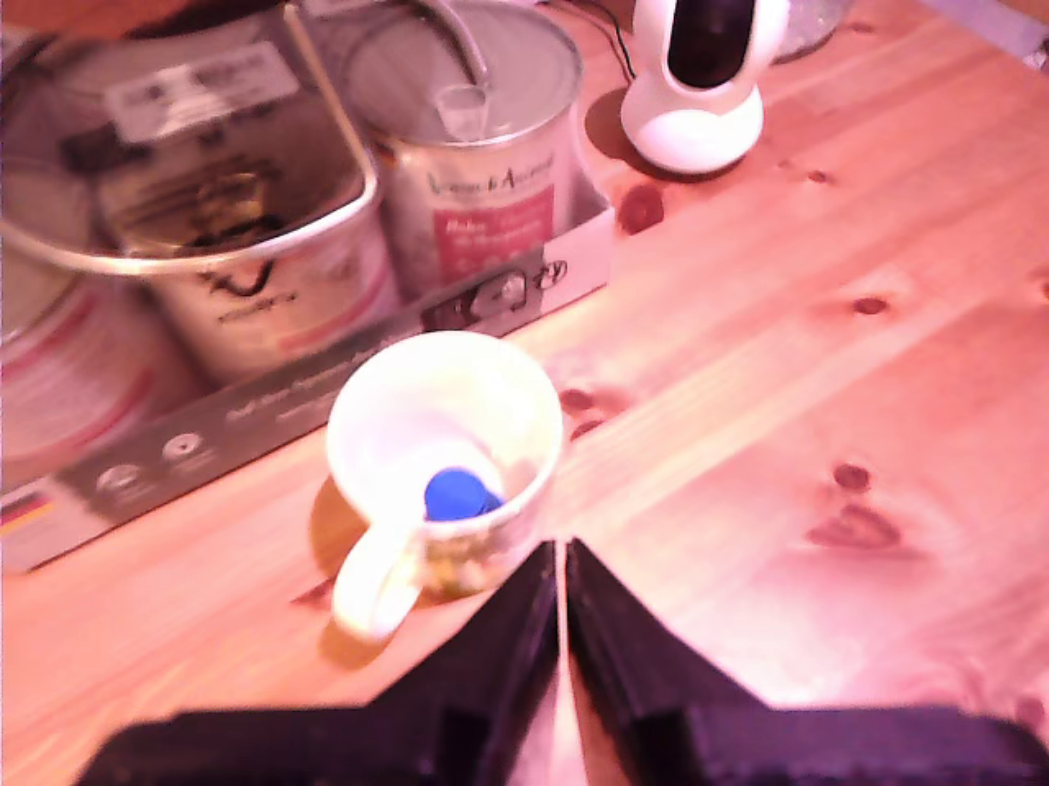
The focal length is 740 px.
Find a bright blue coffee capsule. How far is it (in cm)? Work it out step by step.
Position in the image: (456, 495)
Opposite edges: (424, 500), (485, 488)
Span in the image = sqrt((485 - 424)^2 + (500 - 488)^2) = 62 px
True span ≈ 2.3 cm
Distance from the camera = focal length * true span / span in the image = 740 * 2.3 / 62 = 27.5 cm
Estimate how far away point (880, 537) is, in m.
0.319
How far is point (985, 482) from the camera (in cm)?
33.3
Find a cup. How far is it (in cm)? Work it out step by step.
Position in the image: (449, 400)
Opposite edges: (440, 331), (451, 594)
Span in the image = sqrt((451 - 440)^2 + (594 - 331)^2) = 263 px
True span ≈ 10.5 cm
Distance from the camera = focal length * true span / span in the image = 740 * 10.5 / 263 = 29.5 cm
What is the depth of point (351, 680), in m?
0.291
